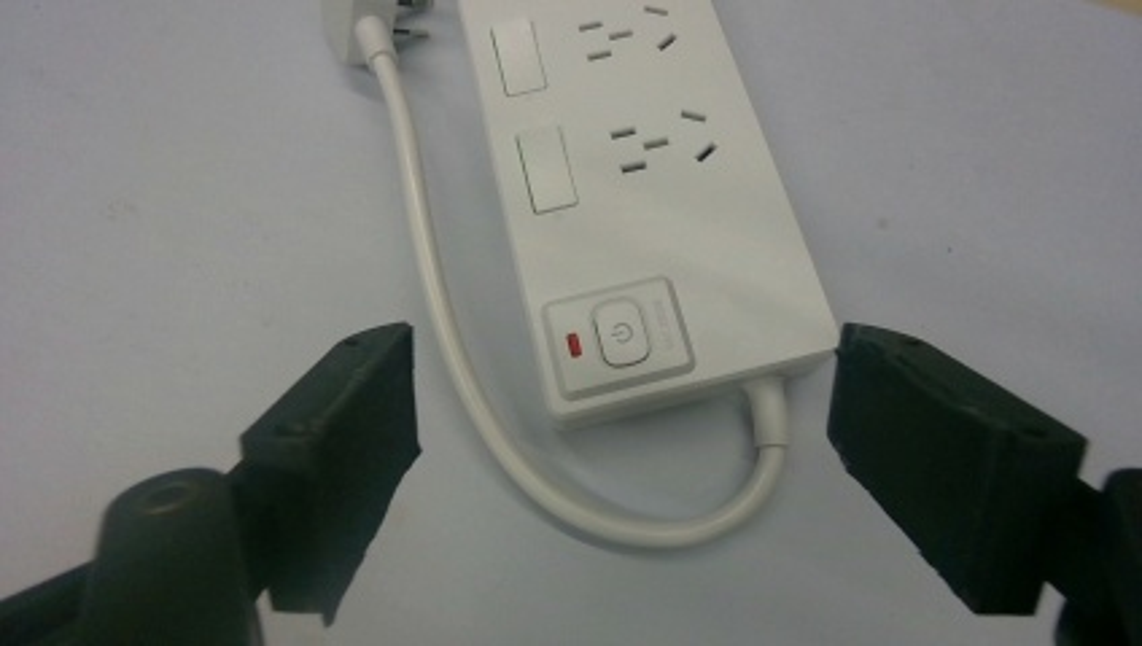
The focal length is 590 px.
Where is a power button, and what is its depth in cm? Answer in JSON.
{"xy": [618, 335], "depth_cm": 16.2}
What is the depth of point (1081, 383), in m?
0.179
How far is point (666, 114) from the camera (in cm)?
18.4
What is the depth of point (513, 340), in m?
0.190
